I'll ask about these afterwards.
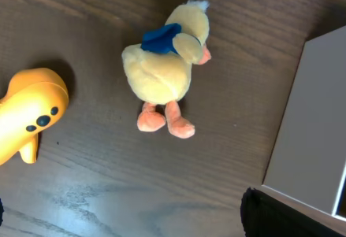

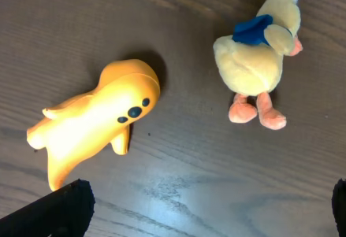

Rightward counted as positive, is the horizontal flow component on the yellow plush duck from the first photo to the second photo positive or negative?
positive
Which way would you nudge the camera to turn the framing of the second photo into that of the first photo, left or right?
right
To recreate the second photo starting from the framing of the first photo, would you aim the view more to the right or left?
left
